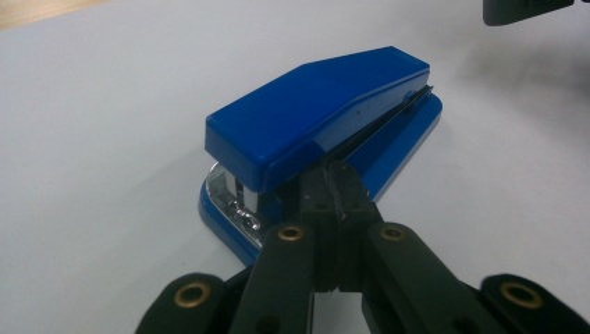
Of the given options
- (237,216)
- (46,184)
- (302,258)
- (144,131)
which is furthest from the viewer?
(144,131)

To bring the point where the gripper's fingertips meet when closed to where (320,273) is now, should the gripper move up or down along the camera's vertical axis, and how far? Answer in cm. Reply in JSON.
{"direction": "down", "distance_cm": 1.8}

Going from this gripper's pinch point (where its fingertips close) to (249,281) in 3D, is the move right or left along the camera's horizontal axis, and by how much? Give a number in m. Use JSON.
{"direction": "left", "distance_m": 0.018}

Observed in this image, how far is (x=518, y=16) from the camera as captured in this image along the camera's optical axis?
0.17m

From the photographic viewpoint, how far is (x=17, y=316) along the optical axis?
0.10 m

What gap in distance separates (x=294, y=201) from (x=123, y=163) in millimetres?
94

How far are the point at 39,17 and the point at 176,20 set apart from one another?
0.397ft

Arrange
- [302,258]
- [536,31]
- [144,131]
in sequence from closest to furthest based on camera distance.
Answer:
[302,258]
[144,131]
[536,31]

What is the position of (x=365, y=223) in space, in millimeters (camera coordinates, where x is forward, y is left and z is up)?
(72, -17, -13)

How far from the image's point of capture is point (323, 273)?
0.236ft

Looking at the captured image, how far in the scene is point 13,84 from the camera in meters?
0.16

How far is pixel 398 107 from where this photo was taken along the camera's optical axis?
0.13 metres

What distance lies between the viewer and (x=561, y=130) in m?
0.17

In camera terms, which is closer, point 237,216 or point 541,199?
point 237,216

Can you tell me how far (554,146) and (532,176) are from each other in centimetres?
3.2

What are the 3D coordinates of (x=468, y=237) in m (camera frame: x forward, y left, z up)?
(0.128, -0.074, -0.030)

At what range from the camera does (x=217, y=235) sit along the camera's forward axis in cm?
11.9

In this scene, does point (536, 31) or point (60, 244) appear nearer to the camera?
point (60, 244)

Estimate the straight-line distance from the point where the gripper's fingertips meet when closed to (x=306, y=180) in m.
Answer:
0.03

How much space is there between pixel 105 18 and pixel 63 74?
0.198 ft

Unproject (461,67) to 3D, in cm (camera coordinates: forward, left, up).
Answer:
(20.4, -11.3, 6.8)

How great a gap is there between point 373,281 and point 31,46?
0.756ft

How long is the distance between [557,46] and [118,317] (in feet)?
1.07

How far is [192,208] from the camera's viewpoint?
0.413 feet

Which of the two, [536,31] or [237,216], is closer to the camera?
[237,216]

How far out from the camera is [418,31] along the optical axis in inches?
9.00

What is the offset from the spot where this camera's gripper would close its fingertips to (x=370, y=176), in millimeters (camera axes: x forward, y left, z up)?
(7, -21, 4)
